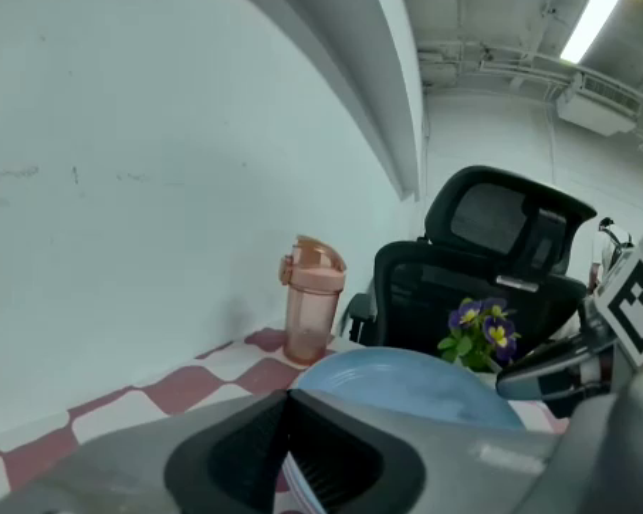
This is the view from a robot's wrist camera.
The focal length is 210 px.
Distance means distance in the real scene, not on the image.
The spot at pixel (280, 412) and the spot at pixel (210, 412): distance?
Best guess: 3.4 centimetres.
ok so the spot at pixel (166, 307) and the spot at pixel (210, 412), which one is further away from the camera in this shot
The spot at pixel (166, 307) lies farther out.
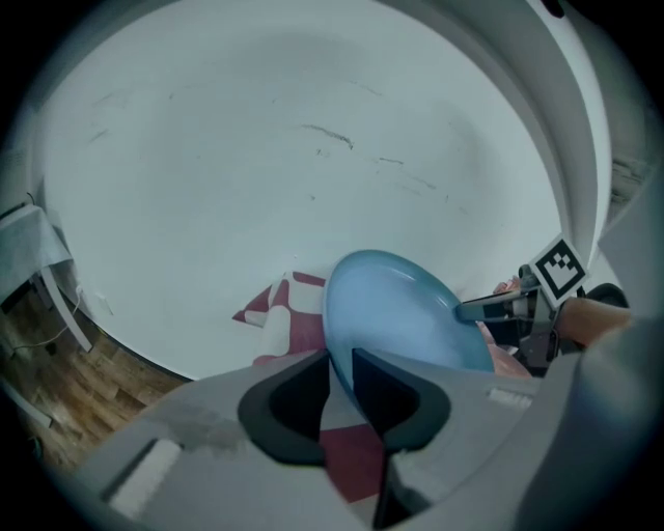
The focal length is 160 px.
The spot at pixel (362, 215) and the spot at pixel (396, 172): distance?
Best guess: 9.2 centimetres.
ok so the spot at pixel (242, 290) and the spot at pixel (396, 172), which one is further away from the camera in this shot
The spot at pixel (242, 290) lies farther out.
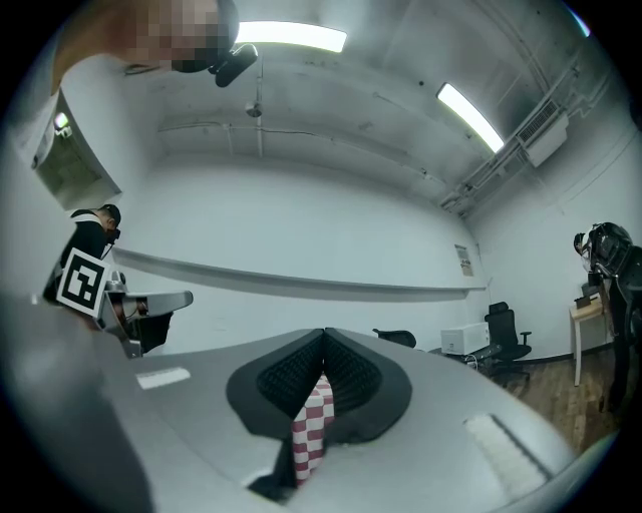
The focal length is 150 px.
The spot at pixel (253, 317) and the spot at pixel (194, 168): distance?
Best guess: 204.8 centimetres.
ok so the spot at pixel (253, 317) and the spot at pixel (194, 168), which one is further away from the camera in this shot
The spot at pixel (194, 168) lies farther out.
